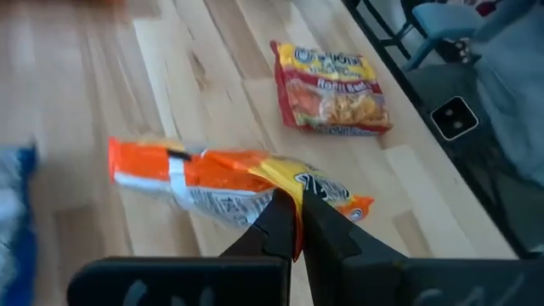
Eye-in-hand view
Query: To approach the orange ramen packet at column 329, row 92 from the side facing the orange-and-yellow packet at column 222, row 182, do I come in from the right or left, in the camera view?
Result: Left.
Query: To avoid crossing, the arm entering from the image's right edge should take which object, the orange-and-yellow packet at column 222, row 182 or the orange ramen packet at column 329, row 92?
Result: The orange ramen packet.
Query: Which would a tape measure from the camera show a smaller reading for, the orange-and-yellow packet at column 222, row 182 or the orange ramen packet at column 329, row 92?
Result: The orange-and-yellow packet.
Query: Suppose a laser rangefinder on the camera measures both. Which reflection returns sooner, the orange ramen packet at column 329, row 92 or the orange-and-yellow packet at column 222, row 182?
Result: The orange-and-yellow packet.
